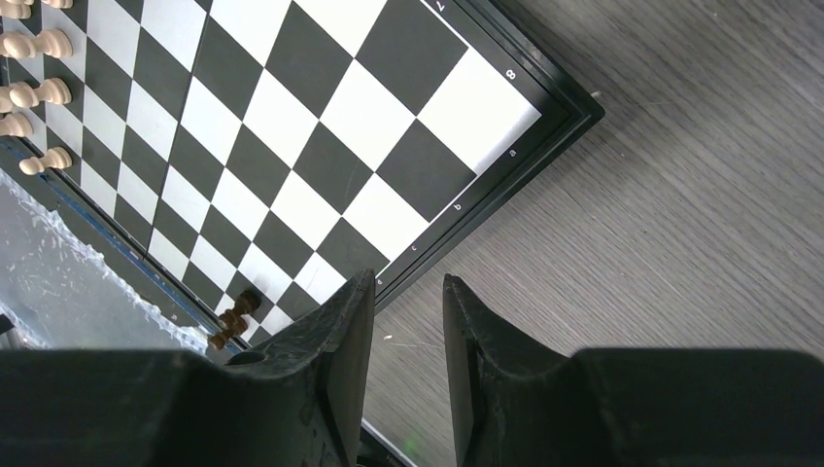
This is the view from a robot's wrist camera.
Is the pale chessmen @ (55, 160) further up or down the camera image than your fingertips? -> up
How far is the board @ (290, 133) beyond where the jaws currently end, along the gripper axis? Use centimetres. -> 8.9
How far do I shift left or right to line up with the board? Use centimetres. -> left: 5.9
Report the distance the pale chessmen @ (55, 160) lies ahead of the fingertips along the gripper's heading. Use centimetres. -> 15.5
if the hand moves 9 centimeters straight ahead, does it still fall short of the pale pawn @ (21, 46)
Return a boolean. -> true
